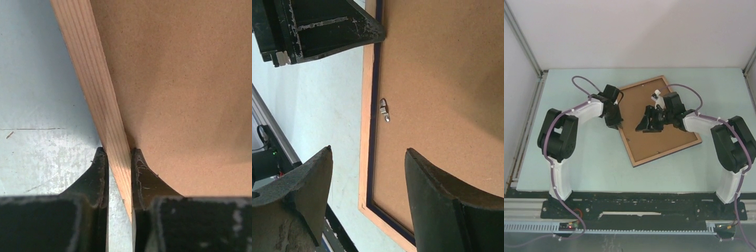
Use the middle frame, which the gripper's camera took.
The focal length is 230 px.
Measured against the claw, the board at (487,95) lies right.
